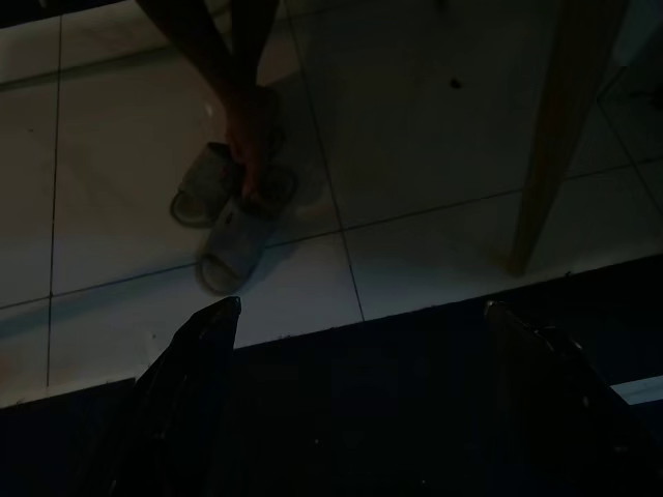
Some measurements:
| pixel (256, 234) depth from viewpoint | 68.1 cm |
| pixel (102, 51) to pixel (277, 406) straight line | 82.0 cm |
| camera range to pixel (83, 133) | 83.2 cm |
